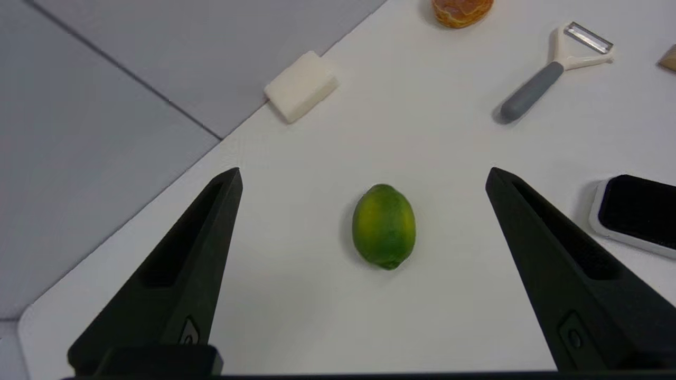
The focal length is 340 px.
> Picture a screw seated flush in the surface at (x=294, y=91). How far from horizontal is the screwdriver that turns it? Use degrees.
approx. 87°
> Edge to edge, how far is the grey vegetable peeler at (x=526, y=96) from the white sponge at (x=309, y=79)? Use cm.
approx. 20 centimetres
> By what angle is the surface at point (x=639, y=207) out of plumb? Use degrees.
approx. 89°
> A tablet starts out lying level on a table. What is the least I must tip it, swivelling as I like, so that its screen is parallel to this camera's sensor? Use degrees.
approx. 22°
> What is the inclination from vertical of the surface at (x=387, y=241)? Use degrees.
approx. 65°
